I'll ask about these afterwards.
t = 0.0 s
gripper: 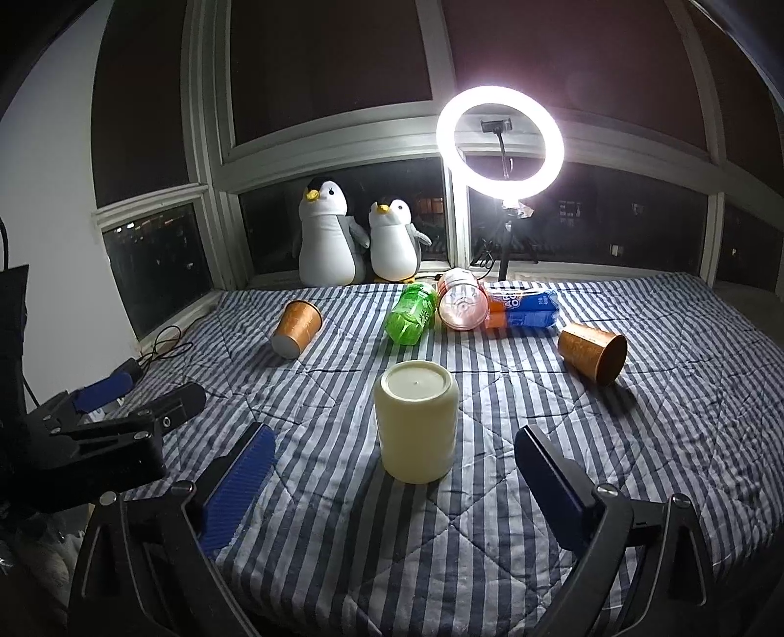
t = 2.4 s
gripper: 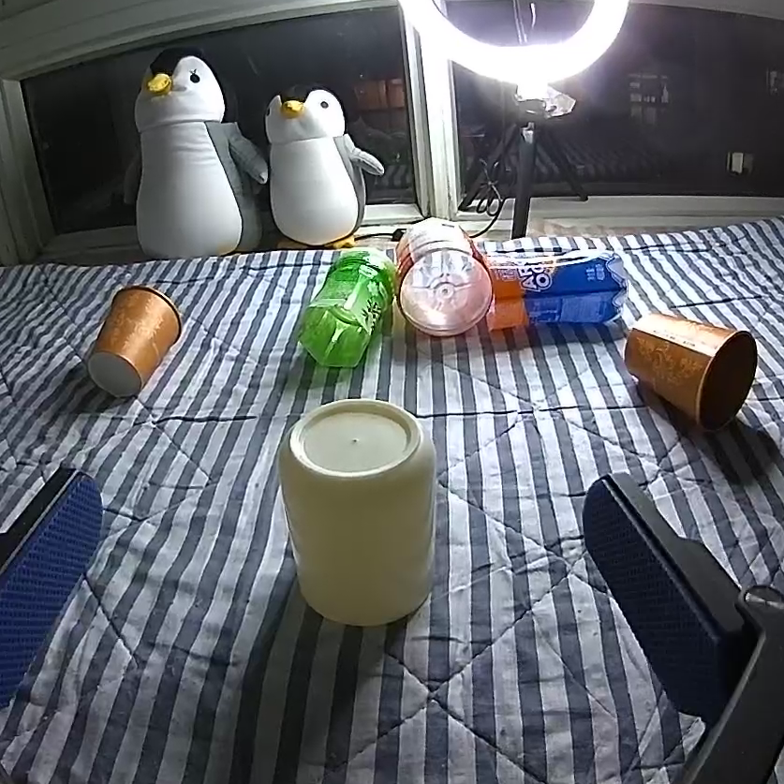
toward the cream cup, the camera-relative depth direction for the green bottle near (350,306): closer
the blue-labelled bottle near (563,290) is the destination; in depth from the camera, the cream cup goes farther
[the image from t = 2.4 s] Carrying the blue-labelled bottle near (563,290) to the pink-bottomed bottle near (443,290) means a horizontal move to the left in the frame.
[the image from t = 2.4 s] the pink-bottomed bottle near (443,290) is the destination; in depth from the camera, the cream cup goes farther
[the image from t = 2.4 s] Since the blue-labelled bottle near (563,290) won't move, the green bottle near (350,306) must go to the right in the image to meet it.
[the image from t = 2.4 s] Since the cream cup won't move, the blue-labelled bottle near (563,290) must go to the left in the image to meet it.
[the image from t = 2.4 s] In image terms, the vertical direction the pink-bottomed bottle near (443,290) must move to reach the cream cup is down.
